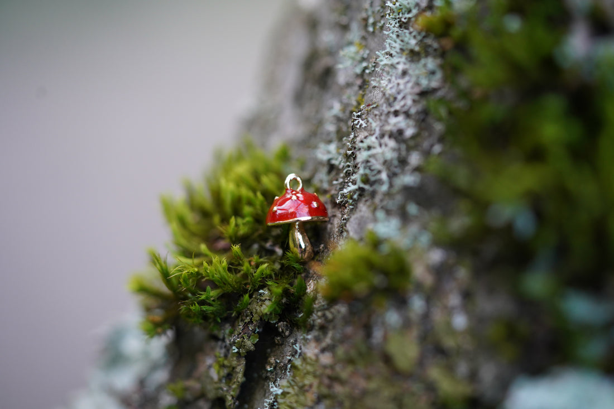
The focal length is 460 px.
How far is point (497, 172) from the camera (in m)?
0.056
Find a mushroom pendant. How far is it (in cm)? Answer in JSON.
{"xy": [297, 215], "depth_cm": 7.5}
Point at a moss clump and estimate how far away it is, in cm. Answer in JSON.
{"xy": [222, 248], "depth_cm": 9.0}
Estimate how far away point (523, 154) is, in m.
0.056
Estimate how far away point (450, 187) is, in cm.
6.1
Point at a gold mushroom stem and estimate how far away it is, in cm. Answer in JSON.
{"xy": [300, 242], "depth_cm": 7.8}
